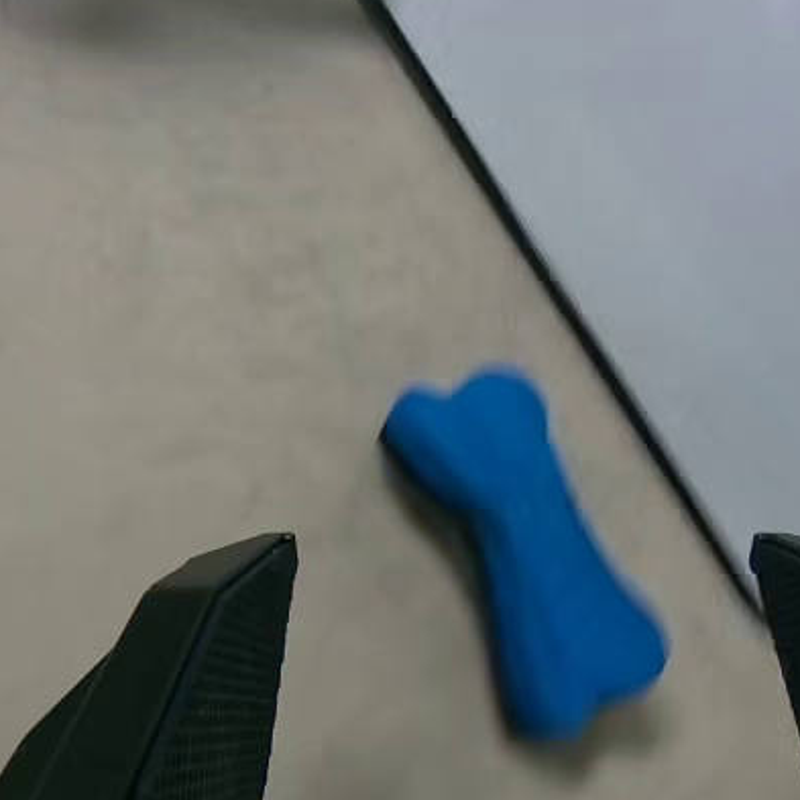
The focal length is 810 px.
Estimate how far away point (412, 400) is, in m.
0.213
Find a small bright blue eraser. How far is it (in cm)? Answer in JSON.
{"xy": [581, 648], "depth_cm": 19.4}
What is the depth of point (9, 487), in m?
0.155
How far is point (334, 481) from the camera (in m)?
0.197
